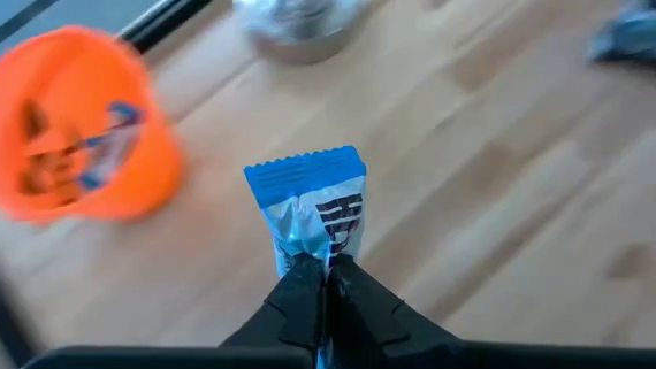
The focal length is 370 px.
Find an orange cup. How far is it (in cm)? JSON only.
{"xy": [63, 127], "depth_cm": 33.7}
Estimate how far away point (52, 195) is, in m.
0.32
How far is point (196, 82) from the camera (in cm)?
39.8
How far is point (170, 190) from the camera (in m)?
0.36
